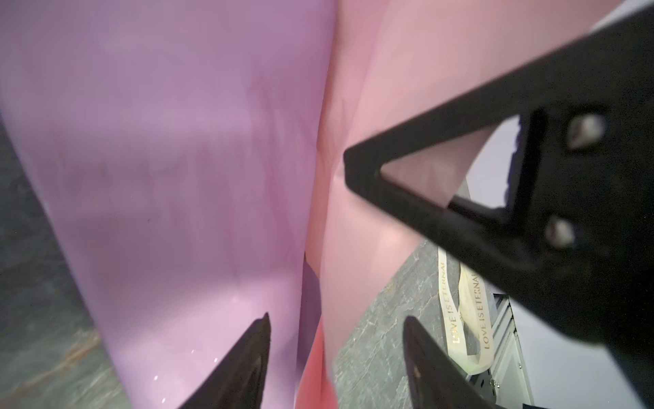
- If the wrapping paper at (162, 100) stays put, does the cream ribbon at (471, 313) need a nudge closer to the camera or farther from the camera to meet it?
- Closer
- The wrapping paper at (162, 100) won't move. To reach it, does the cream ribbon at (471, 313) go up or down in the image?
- Up
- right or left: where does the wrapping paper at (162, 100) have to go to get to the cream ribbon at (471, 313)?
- Right
